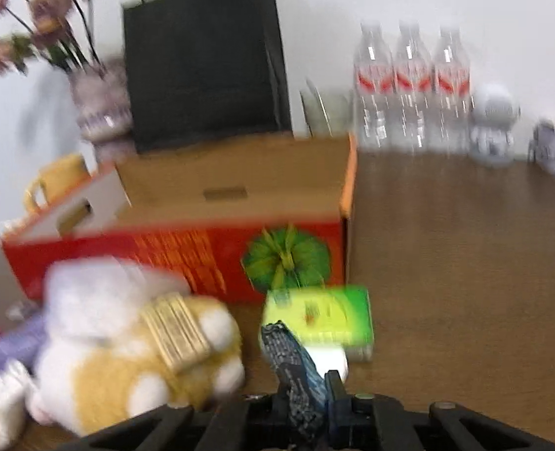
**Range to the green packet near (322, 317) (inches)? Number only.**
8.4

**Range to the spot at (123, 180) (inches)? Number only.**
19.2

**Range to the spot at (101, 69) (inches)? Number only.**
22.3

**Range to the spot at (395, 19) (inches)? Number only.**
21.0

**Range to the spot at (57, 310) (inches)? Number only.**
7.4

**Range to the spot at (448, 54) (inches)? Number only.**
19.8

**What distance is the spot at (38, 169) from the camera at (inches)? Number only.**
33.0

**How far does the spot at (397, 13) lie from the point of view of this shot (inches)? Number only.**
20.8

